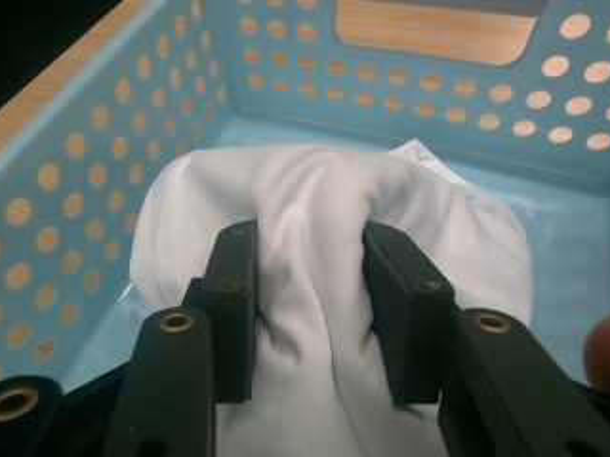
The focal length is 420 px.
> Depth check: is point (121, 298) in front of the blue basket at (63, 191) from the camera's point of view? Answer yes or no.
No.
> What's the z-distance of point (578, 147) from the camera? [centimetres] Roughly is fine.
Approximately 19 centimetres.
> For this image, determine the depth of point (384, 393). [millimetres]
Approximately 82 millimetres.
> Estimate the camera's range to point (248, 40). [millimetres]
Approximately 204 millimetres.
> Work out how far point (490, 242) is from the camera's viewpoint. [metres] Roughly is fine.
Approximately 0.15 metres.
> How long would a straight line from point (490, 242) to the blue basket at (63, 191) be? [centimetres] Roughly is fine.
Approximately 15 centimetres.
